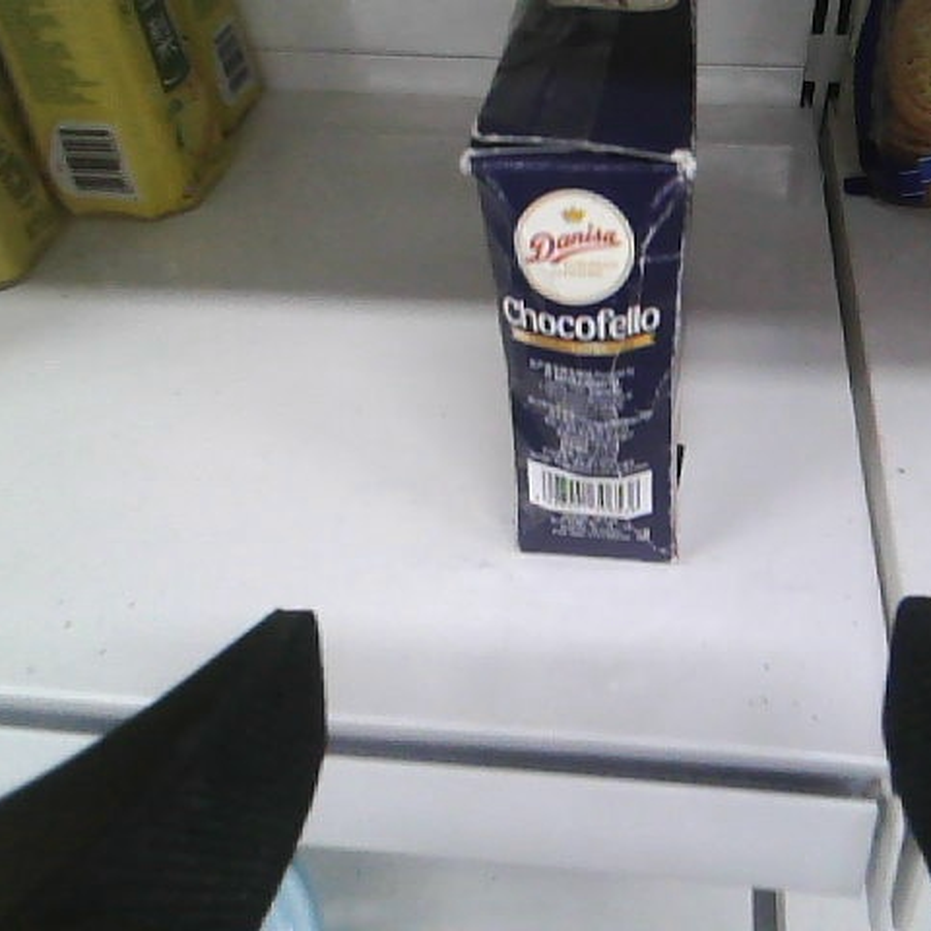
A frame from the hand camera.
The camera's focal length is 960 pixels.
Where would the biscuit packet at (109, 86) land, bottom or top, once the image is given a quarter-turn clockwise?
top
Would panning the wrist camera slightly left bring the biscuit packet at (109, 86) nearer the image centre?
yes
